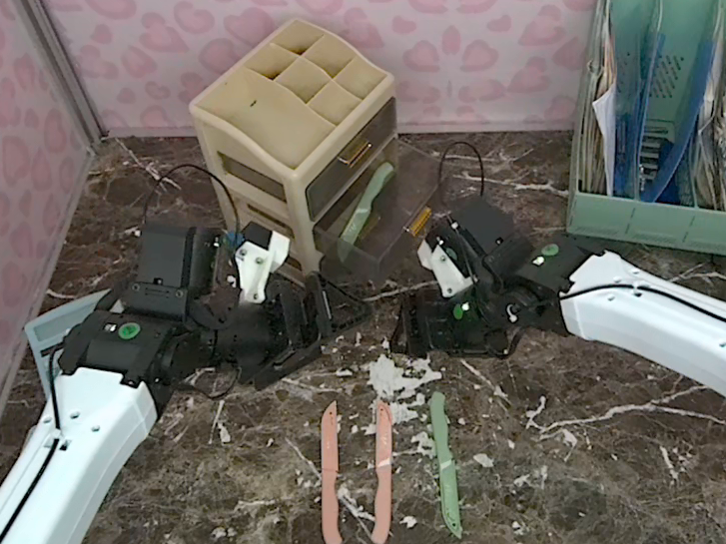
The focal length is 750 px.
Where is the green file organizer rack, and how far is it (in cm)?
(705, 106), 95.1 cm
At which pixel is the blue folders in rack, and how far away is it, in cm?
(637, 82), 98.6 cm
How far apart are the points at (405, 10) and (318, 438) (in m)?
0.612
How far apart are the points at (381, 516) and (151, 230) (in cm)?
44.5
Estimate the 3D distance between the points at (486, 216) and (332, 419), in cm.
37.8
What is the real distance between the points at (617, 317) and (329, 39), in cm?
54.3
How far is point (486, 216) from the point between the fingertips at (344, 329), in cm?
19.3
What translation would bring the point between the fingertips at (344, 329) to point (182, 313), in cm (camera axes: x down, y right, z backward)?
-4.2, -11.6, 15.8
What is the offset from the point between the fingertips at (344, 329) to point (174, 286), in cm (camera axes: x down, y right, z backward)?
-6.4, -12.2, 16.0
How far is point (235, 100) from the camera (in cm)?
91.1
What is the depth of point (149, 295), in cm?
60.5
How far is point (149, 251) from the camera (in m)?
0.604
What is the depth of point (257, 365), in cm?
68.8
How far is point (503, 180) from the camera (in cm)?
117.0
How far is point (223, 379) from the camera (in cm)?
95.7
